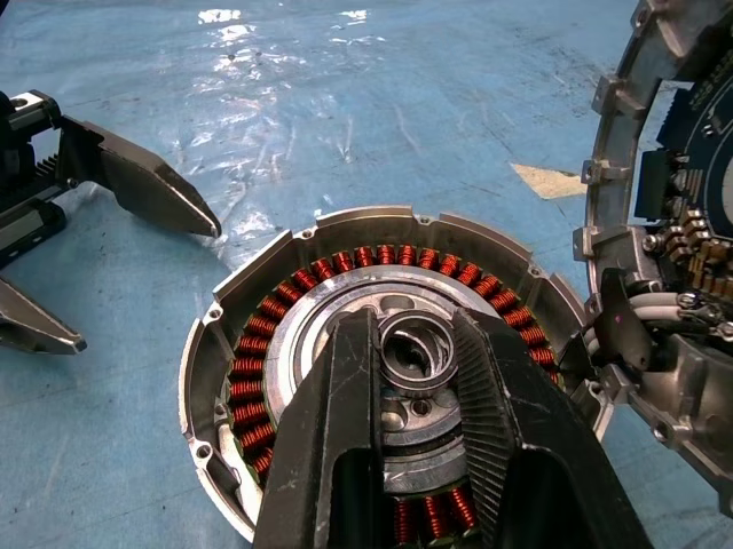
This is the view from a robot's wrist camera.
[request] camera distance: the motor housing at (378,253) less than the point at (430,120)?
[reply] yes
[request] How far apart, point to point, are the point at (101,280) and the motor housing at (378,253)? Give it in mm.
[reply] ~107 mm
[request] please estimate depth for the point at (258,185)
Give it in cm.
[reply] ~20.0 cm
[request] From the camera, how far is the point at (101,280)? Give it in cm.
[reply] ~16.5 cm
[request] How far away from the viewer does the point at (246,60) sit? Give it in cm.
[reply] ~29.4 cm
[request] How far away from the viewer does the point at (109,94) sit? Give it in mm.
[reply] ~264 mm
